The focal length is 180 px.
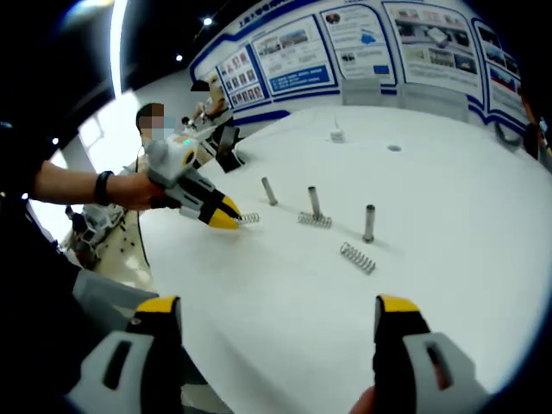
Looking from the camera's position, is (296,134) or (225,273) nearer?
(225,273)

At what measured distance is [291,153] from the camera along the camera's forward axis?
0.52m

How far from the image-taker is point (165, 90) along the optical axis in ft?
9.47

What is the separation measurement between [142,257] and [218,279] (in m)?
2.15

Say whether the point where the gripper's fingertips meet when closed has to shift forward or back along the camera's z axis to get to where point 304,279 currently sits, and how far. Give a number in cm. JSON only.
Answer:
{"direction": "forward", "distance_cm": 8.9}

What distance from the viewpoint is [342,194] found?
1.030 ft

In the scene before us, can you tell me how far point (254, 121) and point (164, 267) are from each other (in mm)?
3392

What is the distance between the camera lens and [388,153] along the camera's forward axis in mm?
373

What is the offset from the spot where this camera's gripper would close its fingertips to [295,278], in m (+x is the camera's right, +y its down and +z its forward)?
(0.017, 0.020, 0.095)

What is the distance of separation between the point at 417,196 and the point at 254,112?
10.958 feet

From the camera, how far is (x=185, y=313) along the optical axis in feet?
0.71

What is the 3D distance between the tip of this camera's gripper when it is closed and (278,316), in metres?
0.08

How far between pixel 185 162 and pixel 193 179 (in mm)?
49

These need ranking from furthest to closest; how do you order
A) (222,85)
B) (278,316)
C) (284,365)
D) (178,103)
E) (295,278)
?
(178,103) > (222,85) > (295,278) > (278,316) > (284,365)

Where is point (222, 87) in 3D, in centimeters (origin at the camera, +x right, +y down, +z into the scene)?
(-115.9, -257.0, 290.7)

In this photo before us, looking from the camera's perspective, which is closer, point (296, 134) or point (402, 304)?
point (402, 304)

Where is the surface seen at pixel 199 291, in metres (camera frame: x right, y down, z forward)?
(-0.123, 0.120, 0.243)

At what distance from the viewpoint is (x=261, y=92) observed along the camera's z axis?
8.221 feet

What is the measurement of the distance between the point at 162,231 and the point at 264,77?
9.340 ft

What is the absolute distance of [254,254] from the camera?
27.1cm

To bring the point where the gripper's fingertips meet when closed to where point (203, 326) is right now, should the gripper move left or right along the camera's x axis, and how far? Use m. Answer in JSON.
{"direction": "left", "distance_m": 0.107}

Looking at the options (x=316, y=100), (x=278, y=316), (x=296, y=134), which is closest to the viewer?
(x=278, y=316)

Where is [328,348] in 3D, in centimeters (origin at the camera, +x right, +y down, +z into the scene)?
(5.0, 13.7, 14.2)

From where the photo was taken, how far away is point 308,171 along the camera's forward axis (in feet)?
1.34

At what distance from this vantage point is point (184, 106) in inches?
133.12

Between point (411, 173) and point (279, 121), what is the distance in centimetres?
82.0

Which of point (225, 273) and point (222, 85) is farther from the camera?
point (222, 85)
